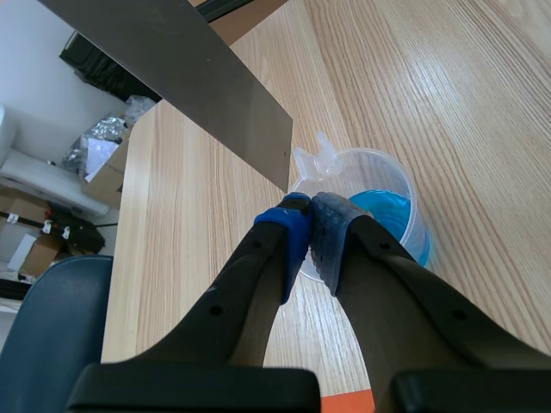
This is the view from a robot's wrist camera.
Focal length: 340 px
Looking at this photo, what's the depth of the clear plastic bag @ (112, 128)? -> 1910 mm
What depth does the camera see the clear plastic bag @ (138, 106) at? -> 1929 mm
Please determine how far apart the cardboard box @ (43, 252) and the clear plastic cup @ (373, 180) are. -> 2027 mm
